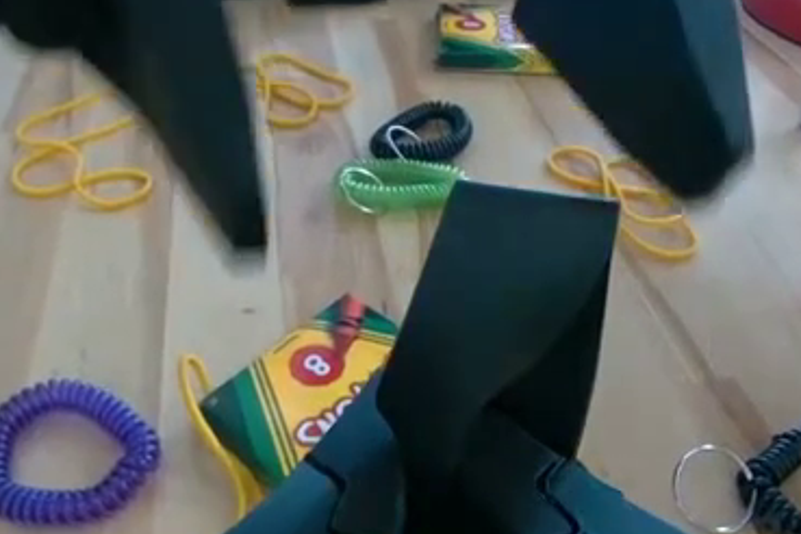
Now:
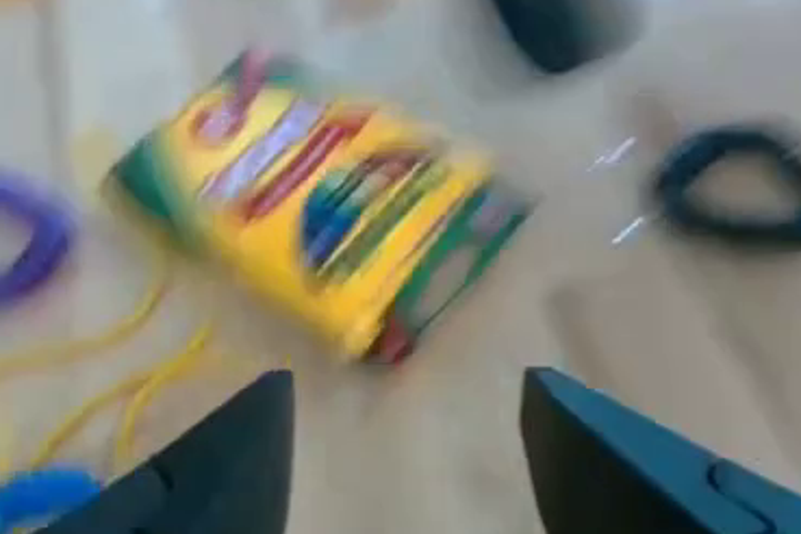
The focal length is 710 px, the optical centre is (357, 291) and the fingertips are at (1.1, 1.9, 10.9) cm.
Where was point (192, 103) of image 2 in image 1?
[290, 338]
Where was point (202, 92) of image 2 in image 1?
[300, 329]
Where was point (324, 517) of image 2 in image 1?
out of view
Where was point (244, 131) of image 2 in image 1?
[341, 376]
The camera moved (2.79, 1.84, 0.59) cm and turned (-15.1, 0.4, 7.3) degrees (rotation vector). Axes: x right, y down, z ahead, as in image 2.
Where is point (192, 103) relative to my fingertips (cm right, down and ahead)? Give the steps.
Same point in image 1: (290, 338)
Lens distortion: small
With the camera's turn undone = (290, 338) rotated by (15.1, -0.4, -7.3) degrees = (278, 158)
Parallax in x = 278 - 192 = 86 px
Pixels from centre = 278 - 357 = -79 px
Depth = (focal length × move right - pixels from centre × move ahead) / parallax = (710 × 2.79 - (-79) × 0.59) / 86 = (1980.9 - (-46.61)) / 86 = 2027.51 / 86 = 23.6 cm
Right of the camera = (x - centre x) × depth / focal length = (192 - 357) × 23.6 / 710 = -5.5 cm
Down from the camera = (y - centre y) × depth / focal length = (103 - 291) × 23.6 / 710 = -6.2 cm
From the fingertips = (right, down, depth) - fingertips = (-5.5, -6.2, 23.6) - (1.1, 1.9, 10.9) = (-6.6, -8.1, 12.7) cm
Between the fingers? no
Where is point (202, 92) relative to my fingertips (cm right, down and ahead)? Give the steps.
Same point in image 1: (300, 329)
Lens distortion: small
With the camera's turn undone = (300, 329) rotated by (15.1, -0.4, -7.3) degrees = (287, 148)
Parallax in x = 287 - 202 = 85 px
Pixels from centre = 287 - 357 = -70 px
Depth = (focal length × move right - pixels from centre × move ahead) / parallax = (710 × 2.79 - (-70) × 0.59) / 85 = (1980.9 - (-41.3)) / 85 = 2022.2 / 85 = 23.8 cm
Right of the camera = (x - centre x) × depth / focal length = (202 - 357) × 23.8 / 710 = -5.2 cm
Down from the camera = (y - centre y) × depth / focal length = (92 - 291) × 23.8 / 710 = -6.7 cm
From the fingertips = (right, down, depth) - fingertips = (-5.2, -6.7, 23.8) - (1.1, 1.9, 10.9) = (-6.3, -8.6, 12.9) cm
Between the fingers? no
